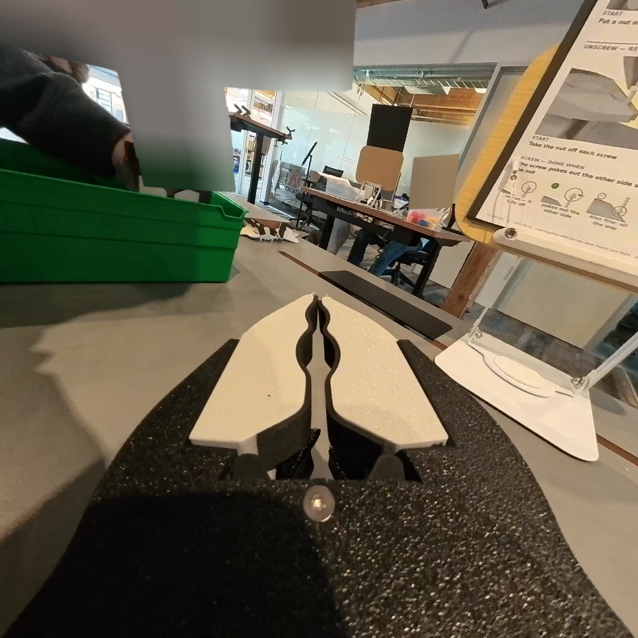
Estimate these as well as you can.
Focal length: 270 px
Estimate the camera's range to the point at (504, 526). 4.9 cm.
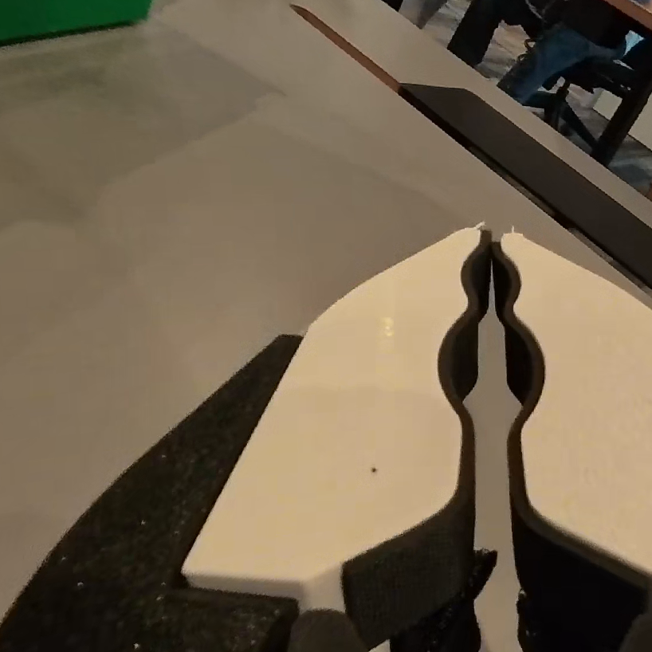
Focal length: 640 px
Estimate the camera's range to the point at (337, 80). 44.4 cm.
